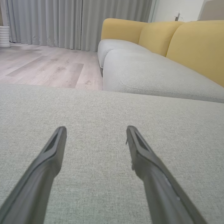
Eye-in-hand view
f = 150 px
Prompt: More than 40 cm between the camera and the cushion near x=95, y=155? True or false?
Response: false

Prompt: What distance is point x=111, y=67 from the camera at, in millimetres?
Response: Approximately 1043 mm.

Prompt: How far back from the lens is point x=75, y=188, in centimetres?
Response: Around 15.9 cm.

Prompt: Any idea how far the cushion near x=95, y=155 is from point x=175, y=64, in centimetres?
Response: Best guess: 100.8 cm.

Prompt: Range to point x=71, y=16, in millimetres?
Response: Estimated at 3164 mm.

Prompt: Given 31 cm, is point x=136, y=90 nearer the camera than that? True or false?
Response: false

